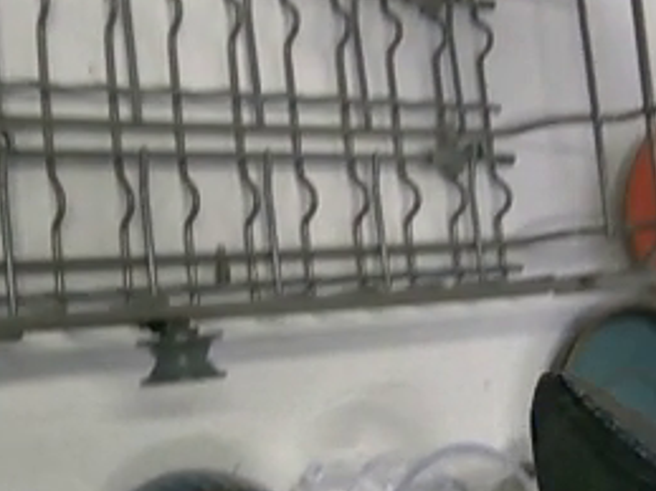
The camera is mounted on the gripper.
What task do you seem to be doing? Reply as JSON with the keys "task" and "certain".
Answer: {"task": "loading or unloading a dishwasher", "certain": false}
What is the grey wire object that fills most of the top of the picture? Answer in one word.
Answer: Rack
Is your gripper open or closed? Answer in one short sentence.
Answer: I can't tell, because too little of the gripper is in view.
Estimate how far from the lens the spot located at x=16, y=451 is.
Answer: 0.374 metres
